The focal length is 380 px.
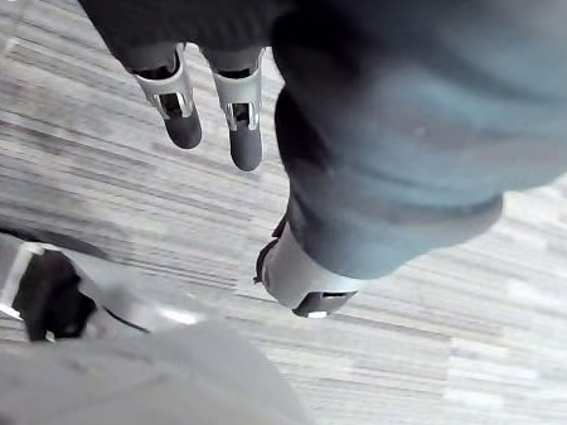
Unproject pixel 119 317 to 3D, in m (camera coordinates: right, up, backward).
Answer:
(-0.127, -0.081, -0.296)

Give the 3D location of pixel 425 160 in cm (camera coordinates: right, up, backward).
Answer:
(2.5, 0.9, -6.7)

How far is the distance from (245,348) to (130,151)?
1.425ft

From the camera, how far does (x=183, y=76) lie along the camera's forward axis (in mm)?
147

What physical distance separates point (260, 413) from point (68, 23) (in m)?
0.583

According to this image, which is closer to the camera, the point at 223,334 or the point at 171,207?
the point at 223,334

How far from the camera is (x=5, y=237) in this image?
1.556 feet

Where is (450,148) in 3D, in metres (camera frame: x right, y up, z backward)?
(0.029, 0.011, -0.065)

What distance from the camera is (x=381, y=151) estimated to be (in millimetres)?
66

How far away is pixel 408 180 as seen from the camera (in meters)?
0.071

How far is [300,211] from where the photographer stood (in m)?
0.087

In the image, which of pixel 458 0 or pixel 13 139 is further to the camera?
pixel 13 139

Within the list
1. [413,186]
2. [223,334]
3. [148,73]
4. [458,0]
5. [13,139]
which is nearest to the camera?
[458,0]

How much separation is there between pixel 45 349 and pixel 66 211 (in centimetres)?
42.6

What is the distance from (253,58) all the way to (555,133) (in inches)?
4.06

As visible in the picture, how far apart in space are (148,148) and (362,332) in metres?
0.477

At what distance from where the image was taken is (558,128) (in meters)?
0.060

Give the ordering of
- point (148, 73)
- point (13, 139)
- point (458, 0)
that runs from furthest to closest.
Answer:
point (13, 139), point (148, 73), point (458, 0)

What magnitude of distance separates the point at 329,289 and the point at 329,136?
64mm

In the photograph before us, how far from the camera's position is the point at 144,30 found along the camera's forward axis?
0.089 metres

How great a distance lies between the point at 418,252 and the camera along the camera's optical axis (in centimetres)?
9.0

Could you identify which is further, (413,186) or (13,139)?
(13,139)

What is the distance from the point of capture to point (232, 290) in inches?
23.24
